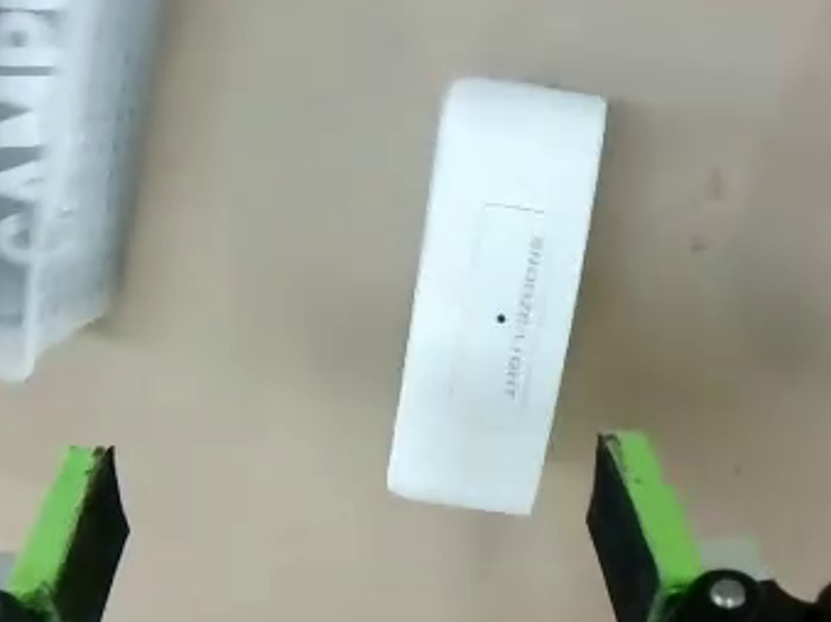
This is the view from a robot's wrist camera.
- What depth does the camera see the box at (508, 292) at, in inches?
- 9.8 in.
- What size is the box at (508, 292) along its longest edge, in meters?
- 0.131 m.
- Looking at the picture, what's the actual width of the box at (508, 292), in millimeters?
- 47 mm.
